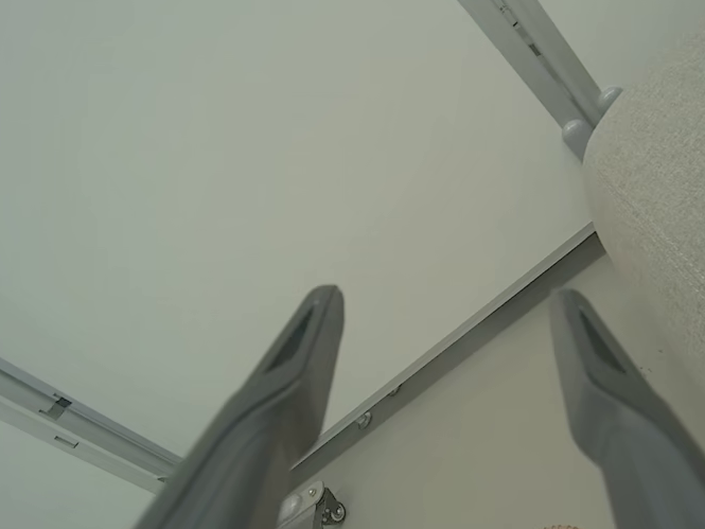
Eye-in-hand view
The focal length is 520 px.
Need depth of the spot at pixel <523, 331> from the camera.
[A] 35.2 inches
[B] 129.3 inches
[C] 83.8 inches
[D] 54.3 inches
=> A
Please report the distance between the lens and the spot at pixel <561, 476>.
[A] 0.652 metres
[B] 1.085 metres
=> A
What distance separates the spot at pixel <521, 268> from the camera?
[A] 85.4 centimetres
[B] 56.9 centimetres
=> A
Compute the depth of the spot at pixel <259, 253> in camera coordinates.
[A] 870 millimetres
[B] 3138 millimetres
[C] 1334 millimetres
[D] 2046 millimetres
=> A
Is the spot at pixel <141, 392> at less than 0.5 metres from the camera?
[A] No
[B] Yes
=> A
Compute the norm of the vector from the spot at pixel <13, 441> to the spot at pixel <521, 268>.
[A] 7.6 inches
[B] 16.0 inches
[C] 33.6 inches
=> C
